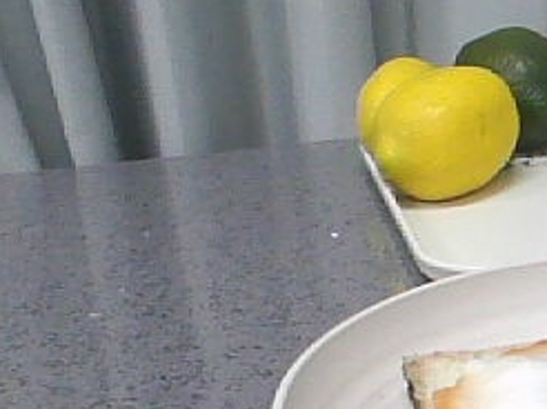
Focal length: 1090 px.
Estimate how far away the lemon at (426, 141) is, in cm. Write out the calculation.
True span ≈ 7.5 cm
Edges: (378, 166), (511, 99)
Span in the image = √((511 - 378)² + (166 - 99)²) = 149 px
Distance from the camera = focal length · true span / span in the image = 1090 · 7.5 / 149 = 54.9 cm
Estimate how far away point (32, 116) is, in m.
0.69
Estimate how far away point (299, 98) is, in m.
0.72
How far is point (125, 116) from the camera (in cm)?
71.5
